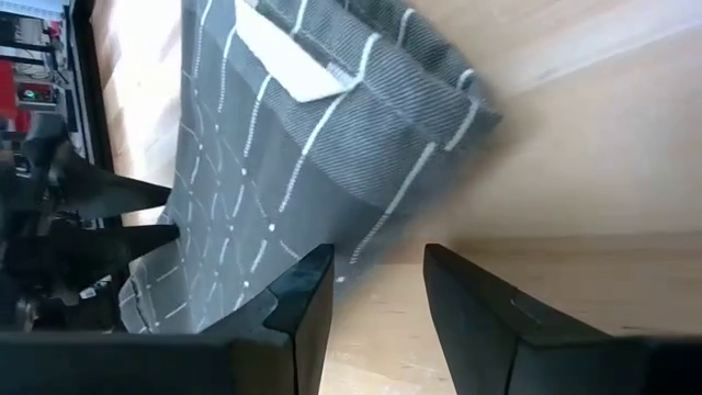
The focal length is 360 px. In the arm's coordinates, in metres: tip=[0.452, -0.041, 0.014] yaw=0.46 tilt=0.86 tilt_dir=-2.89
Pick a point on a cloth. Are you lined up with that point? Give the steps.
Cloth: at (305, 175)
Going straight down, the gripper lands at: (390, 252)
Offset right in the picture ≈ -0.021 m
Offset up in the picture ≈ 0.024 m
Picture right, in the arm's axes = (cos(yaw), sin(yaw)) = (cos(0.46), sin(0.46)) = (0.896, 0.444)
Picture up, in the arm's axes = (-sin(yaw), cos(yaw)) = (-0.444, 0.896)
Move = offset right × picture right + offset up × picture up = -0.021 × (0.896, 0.444) + 0.024 × (-0.444, 0.896) = (-0.029, 0.012) m
New position = tip + move = (0.452, -0.041) + (-0.029, 0.012) = (0.423, -0.029) m
Length of the move = √((-0.029)² + 0.012²) = 0.031 m
Lined up (within 0.02 m)? 0.031 ≥ 0.02, so no
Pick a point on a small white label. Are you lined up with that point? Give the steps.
Small white label: at (308, 81)
Going straight down, the gripper lands at: (390, 252)
Offset right in the picture ≈ -0.018 m
Offset up in the picture ≈ 0.051 m
Picture right, in the arm's axes = (cos(yaw), sin(yaw)) = (cos(0.46), sin(0.46)) = (0.896, 0.444)
Picture up, in the arm's axes = (-sin(yaw), cos(yaw)) = (-0.444, 0.896)
Move = offset right × picture right + offset up × picture up = -0.018 × (0.896, 0.444) + 0.051 × (-0.444, 0.896) = (-0.039, 0.038) m
New position = tip + move = (0.452, -0.041) + (-0.039, 0.038) = (0.413, -0.003) m
Length of the move = √((-0.039)² + 0.038²) = 0.054 m
Lined up (within 0.02 m)? 0.054 ≥ 0.02, so no
